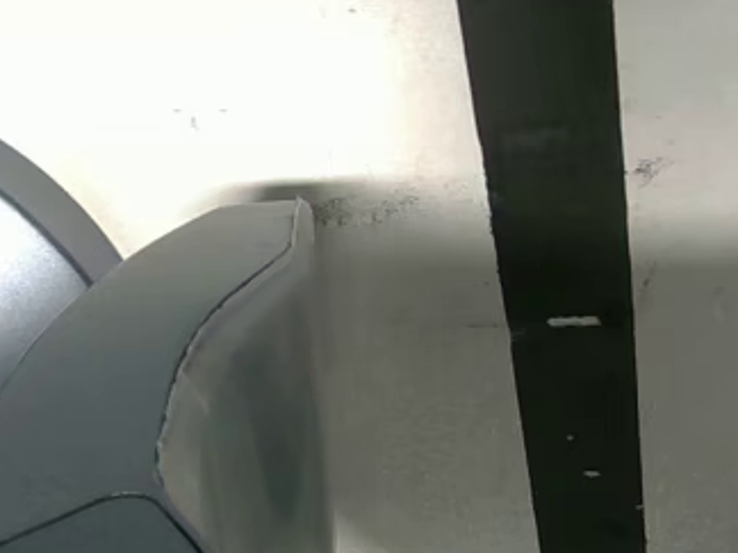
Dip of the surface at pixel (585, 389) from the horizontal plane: 0 deg
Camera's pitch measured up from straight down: 35 deg
